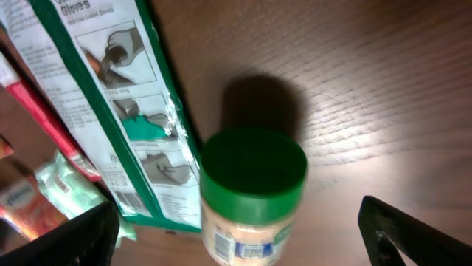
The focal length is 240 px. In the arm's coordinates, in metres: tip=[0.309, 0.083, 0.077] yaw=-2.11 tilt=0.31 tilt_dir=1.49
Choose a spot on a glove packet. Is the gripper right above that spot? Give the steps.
Glove packet: at (110, 96)
Spot straight below the gripper: (266, 125)
Offset right in the image ≈ -0.119 m
Offset up in the image ≈ 0.007 m
Image right, in the arm's axes = (cos(yaw), sin(yaw)) = (cos(-2.11), sin(-2.11)) = (-0.513, -0.858)
Image up, in the arm's axes = (-sin(yaw), cos(yaw)) = (0.858, -0.513)
Move = offset right × image right + offset up × image up = -0.119 × (-0.513, -0.858) + 0.007 × (0.858, -0.513) = (0.067, 0.099) m
Goal = tip + move = (0.309, 0.083) + (0.067, 0.099) = (0.376, 0.182) m
Length of the move = √(0.067² + 0.099²) = 0.120 m
Lined up (within 0.02 m)? 0.120 ≥ 0.02, so no
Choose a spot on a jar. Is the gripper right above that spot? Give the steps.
Jar: at (251, 199)
Spot straight below the gripper: (266, 125)
Offset right in the image ≈ 0.002 m
Offset up in the image ≈ -0.011 m
Image right, in the arm's axes = (cos(yaw), sin(yaw)) = (cos(-2.11), sin(-2.11)) = (-0.513, -0.858)
Image up, in the arm's axes = (-sin(yaw), cos(yaw)) = (0.858, -0.513)
Move = offset right × image right + offset up × image up = 0.002 × (-0.513, -0.858) + (-0.011) × (0.858, -0.513) = (-0.010, 0.004) m
Goal = tip + move = (0.309, 0.083) + (-0.010, 0.004) = (0.299, 0.087) m
Length of the move = √((-0.010)² + 0.004²) = 0.011 m
Lined up (within 0.02 m)? 0.011 < 0.02, so yes
